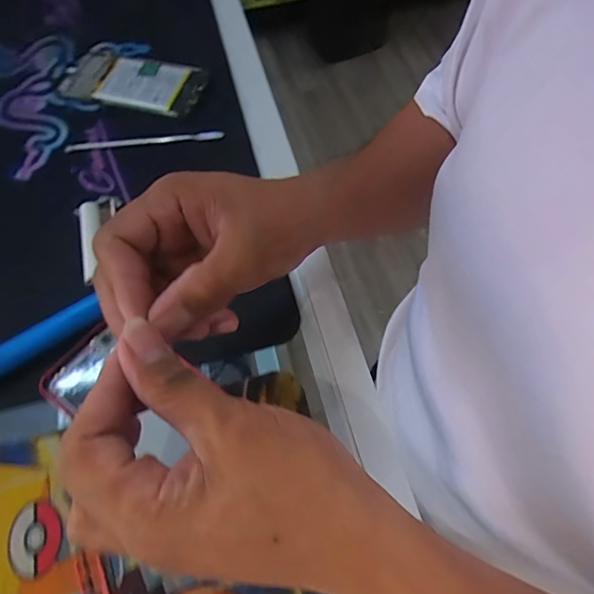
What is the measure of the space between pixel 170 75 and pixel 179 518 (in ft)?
1.41

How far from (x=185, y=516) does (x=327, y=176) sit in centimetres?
22.0

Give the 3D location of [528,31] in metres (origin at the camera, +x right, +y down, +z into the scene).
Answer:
(0.109, -0.125, 0.208)

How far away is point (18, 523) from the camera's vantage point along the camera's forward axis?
267 millimetres

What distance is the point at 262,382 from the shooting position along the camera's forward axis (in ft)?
1.02

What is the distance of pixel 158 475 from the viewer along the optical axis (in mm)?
167

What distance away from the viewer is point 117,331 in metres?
0.21

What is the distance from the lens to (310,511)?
159mm

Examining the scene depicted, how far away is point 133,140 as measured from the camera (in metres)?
0.41

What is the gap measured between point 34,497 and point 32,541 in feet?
0.08

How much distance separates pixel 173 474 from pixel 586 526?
6.75 inches

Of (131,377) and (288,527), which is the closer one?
(288,527)

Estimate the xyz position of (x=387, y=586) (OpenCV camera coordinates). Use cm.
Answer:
(3.4, 10.7, 16.3)

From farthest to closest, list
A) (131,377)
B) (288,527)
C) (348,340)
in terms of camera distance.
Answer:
(348,340) > (131,377) > (288,527)

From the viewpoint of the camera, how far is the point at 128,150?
1.366 ft

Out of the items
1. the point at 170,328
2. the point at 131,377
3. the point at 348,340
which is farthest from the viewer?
the point at 348,340

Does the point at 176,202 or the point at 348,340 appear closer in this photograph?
the point at 176,202

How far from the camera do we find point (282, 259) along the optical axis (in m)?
0.23

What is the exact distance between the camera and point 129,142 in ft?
1.35

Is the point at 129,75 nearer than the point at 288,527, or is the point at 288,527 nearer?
the point at 288,527

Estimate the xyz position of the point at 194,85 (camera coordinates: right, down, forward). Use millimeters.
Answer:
(-103, -213, 445)

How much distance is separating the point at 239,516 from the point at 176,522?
0.070ft

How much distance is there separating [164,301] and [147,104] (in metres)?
0.32
